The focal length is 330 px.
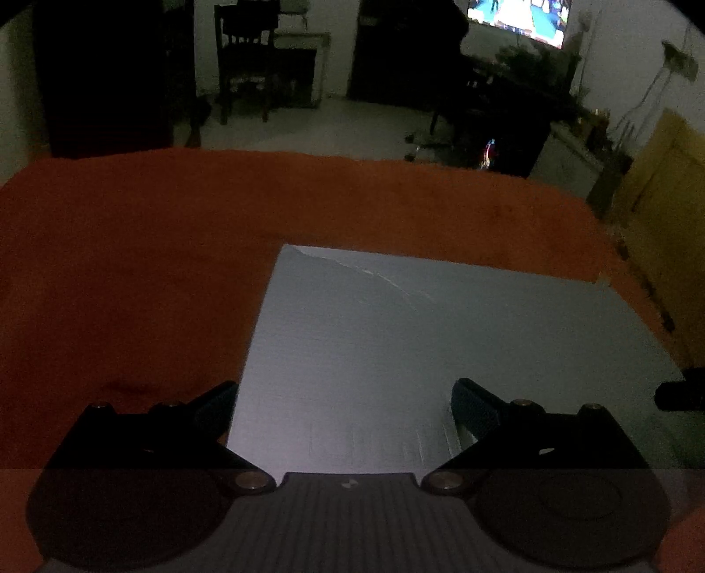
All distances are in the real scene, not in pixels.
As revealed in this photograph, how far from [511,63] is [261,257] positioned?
185.7 centimetres

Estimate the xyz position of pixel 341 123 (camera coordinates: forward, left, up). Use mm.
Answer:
(2476, 77, 1532)

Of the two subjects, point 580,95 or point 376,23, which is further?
point 376,23

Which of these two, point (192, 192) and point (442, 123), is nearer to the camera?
point (192, 192)

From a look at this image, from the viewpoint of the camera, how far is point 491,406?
0.099 metres

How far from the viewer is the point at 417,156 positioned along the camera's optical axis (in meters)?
1.867

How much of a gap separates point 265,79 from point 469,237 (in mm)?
2760

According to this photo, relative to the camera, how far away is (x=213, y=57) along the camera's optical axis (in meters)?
2.068

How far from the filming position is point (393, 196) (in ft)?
2.106

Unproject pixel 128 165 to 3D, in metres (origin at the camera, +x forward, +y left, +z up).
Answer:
(0.611, 0.537, 0.338)

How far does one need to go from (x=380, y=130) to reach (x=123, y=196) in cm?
235.9

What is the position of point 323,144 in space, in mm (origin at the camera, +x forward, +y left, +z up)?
(2152, 191, 1152)

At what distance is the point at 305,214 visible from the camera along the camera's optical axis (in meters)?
0.557

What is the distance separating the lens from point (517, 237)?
0.627 meters

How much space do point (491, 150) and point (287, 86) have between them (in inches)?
87.25

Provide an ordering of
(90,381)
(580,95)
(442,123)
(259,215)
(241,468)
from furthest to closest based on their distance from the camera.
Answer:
(442,123) > (580,95) > (259,215) > (90,381) > (241,468)

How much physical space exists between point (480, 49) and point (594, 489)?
236.9cm

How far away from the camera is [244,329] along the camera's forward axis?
15.37 inches

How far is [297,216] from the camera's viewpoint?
0.552 metres

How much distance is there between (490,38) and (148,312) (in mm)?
2392

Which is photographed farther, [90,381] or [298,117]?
[298,117]

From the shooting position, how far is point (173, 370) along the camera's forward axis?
0.335 meters

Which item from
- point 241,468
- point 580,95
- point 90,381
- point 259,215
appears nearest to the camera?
point 241,468
